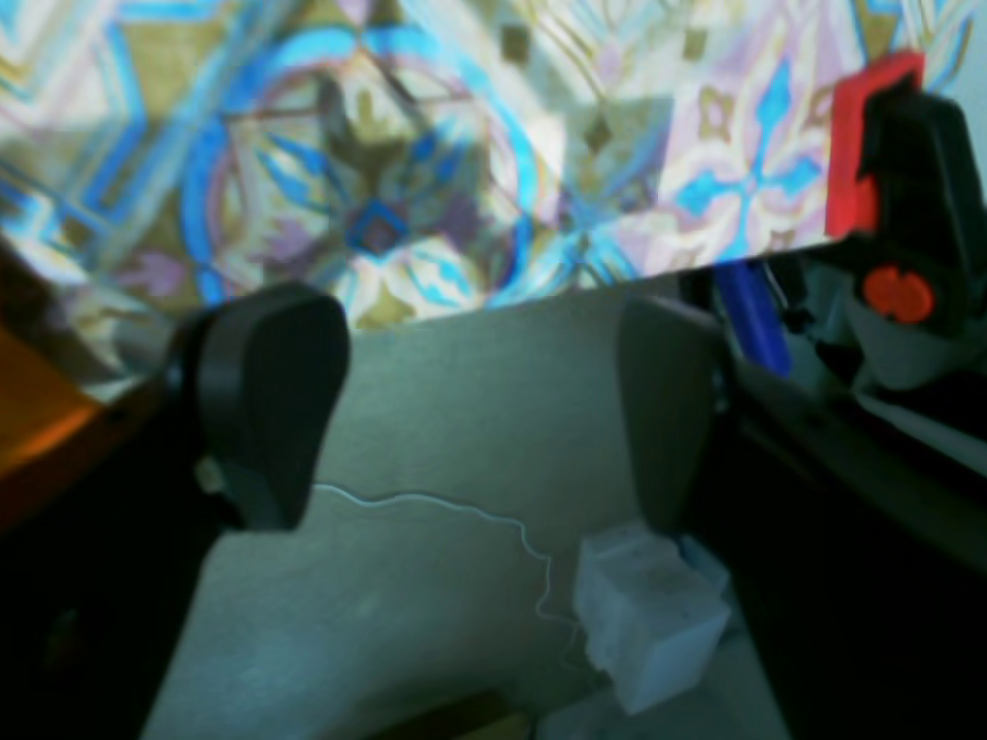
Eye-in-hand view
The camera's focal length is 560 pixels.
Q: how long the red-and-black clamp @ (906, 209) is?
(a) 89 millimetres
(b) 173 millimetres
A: (a)
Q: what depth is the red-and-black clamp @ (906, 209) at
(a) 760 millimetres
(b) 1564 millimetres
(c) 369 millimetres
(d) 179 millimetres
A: (d)
